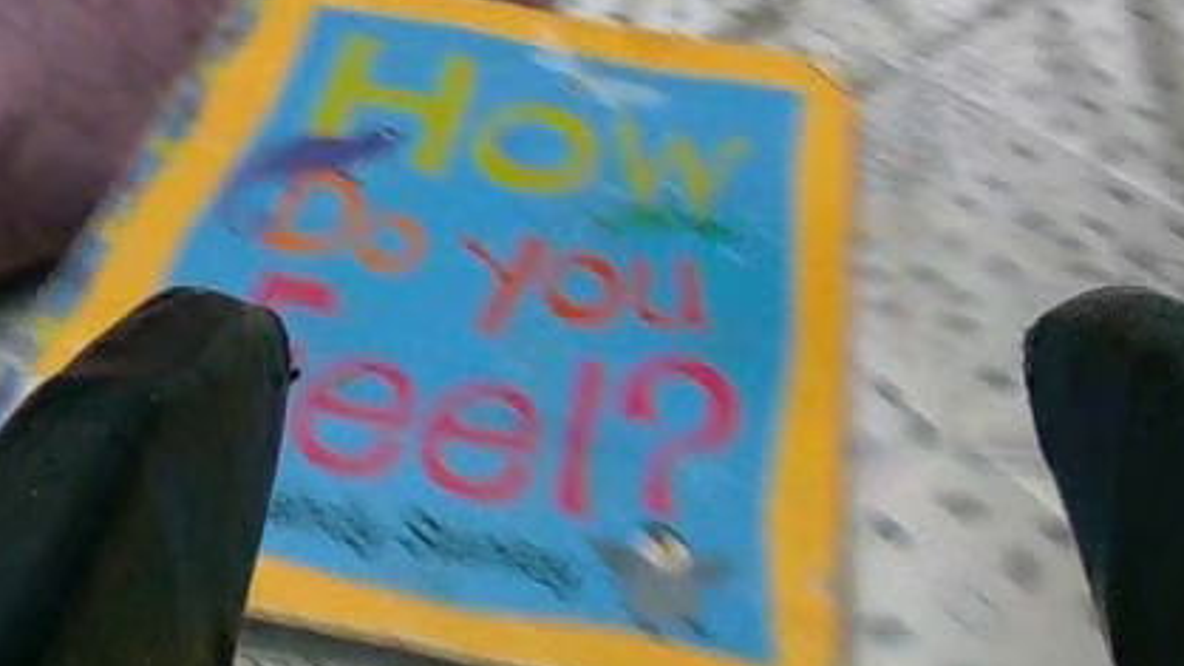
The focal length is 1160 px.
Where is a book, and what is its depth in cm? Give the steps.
Position in the image: (539, 236)
Endpoints: (72, 257), (841, 398)
Size in pixels = sqrt((841 - 72)**2 + (398 - 257)**2) = 782 px
Actual size ~ 17.0 cm
Depth = focal length * actual size / size in pixels = 1160 * 17.0 / 782 = 25.2 cm
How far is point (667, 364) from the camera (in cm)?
24.9
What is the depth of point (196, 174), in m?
0.273
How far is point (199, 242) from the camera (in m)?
0.259
